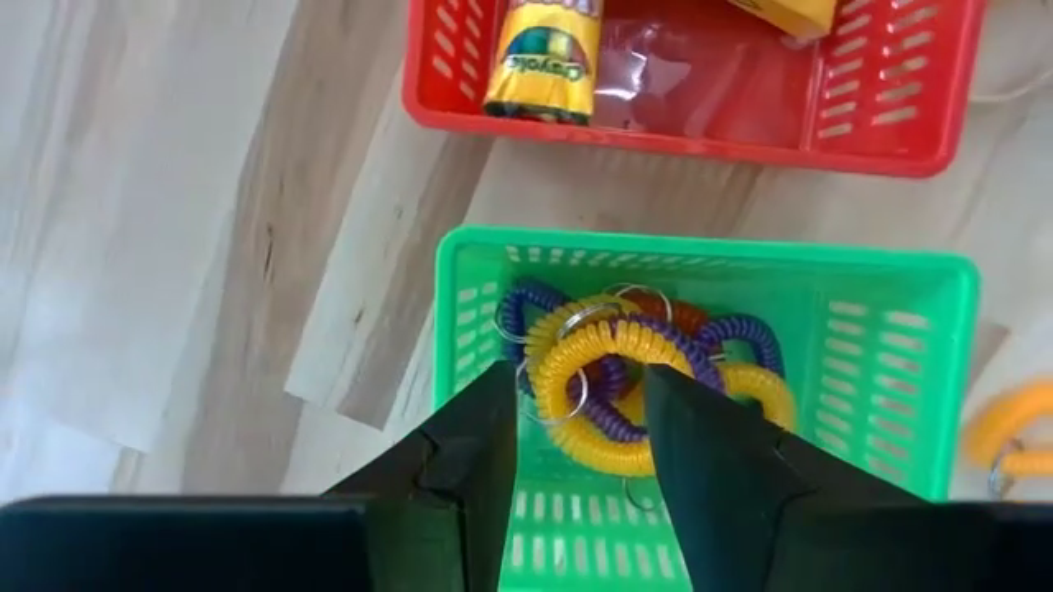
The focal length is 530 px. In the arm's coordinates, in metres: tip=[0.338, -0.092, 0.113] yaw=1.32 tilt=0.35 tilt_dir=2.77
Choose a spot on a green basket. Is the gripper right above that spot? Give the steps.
Green basket: pixel (913, 313)
Spot straight below the gripper: (554, 359)
Offset right in the picture ≈ 0.110 m
Offset up in the picture ≈ 0.015 m
Picture right, in the arm's axes = (cos(yaw), sin(yaw)) = (cos(1.32), sin(1.32)) = (0.248, 0.969)
Picture up, in the arm's axes = (-sin(yaw), cos(yaw)) = (-0.969, 0.248)
Move = offset right × picture right + offset up × picture up = 0.110 × (0.248, 0.969) + 0.015 × (-0.969, 0.248) = (0.013, 0.110) m
New position = tip + move = (0.338, -0.092) + (0.013, 0.110) = (0.351, 0.018) m
Length of the move = √(0.013² + 0.110²) = 0.111 m
Lined up (within 0.02 m)? 0.111 ≥ 0.02, so no
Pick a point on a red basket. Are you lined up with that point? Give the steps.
Red basket: pixel (691, 140)
Spot straight below the gripper: (554, 359)
Offset right in the picture ≈ 0.035 m
Offset up in the picture ≈ 0.063 m
Picture right, in the arm's axes = (cos(yaw), sin(yaw)) = (cos(1.32), sin(1.32)) = (0.248, 0.969)
Picture up, in the arm's axes = (-sin(yaw), cos(yaw)) = (-0.969, 0.248)
Move = offset right × picture right + offset up × picture up = 0.035 × (0.248, 0.969) + 0.063 × (-0.969, 0.248) = (-0.052, 0.050) m
New position = tip + move = (0.338, -0.092) + (-0.052, 0.050) = (0.286, -0.042) m
Length of the move = √((-0.052)² + 0.050²) = 0.072 m
Lined up (within 0.02 m)? 0.072 ≥ 0.02, so no
